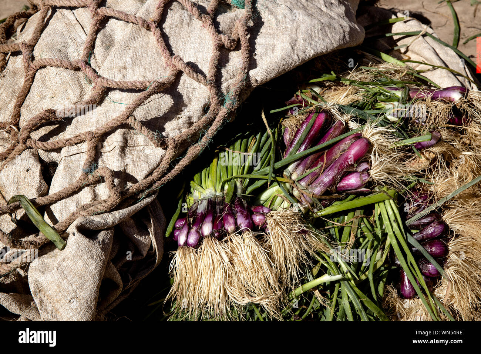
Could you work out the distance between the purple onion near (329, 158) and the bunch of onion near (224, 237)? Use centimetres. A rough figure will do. Approx. 21 cm.
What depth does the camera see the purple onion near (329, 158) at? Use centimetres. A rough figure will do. Approx. 67 cm.
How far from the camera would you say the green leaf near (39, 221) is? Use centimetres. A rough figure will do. Approx. 57 cm.
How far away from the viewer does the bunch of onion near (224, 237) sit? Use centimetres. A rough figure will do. Approx. 66 cm.
